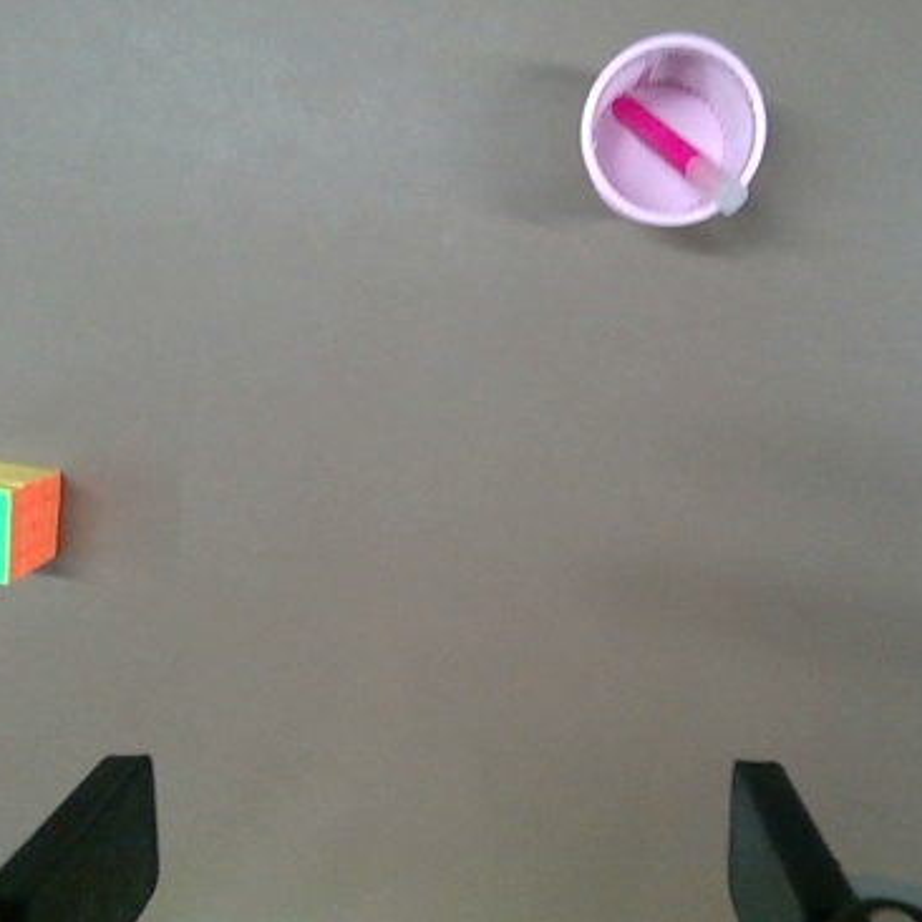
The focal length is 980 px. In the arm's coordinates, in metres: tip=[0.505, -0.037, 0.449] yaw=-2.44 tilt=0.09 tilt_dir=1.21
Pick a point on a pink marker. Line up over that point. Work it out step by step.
Pink marker: pixel (653, 132)
Going straight down, the gripper lands at: (544, 457)
Error right in the image: about 0.063 m
Error up in the image: about 0.184 m
Image right, in the arm's axes = (cos(yaw), sin(yaw)) = (cos(-2.44), sin(-2.44)) = (-0.764, -0.645)
Image up, in the arm's axes = (-sin(yaw), cos(yaw)) = (0.645, -0.764)
Move = error right * image right + error up * image up = 0.063 * (-0.764, -0.645) + 0.184 * (0.645, -0.764) = (0.071, -0.181) m
Target = tip + move = (0.505, -0.037) + (0.071, -0.181) = (0.576, -0.218) m
Length of the move = sqrt(0.071^2 + (-0.181)^2) = 0.194 m
Lined up already (within 0.02 m)? 0.194 >= 0.02, so no
